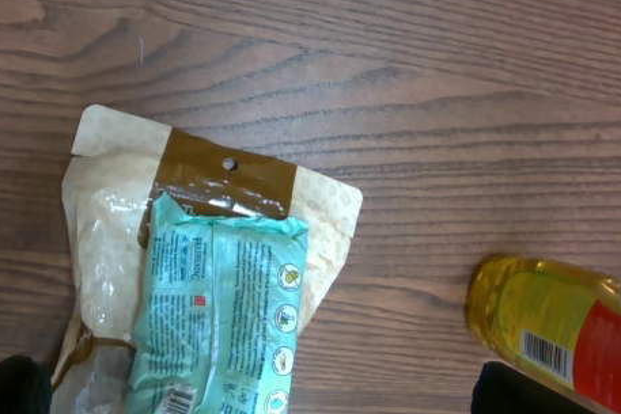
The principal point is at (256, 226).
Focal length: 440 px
Position of the bottle w.r.t. the fingertips, camera axes x right, y down, z forward, in centimeters. 15.4, 1.8, 10.4
In centimeters, what is the displacement from the camera's optical center to the teal pouch? Use the axes x right, y down, z forward. -1.5, 2.5, 20.0
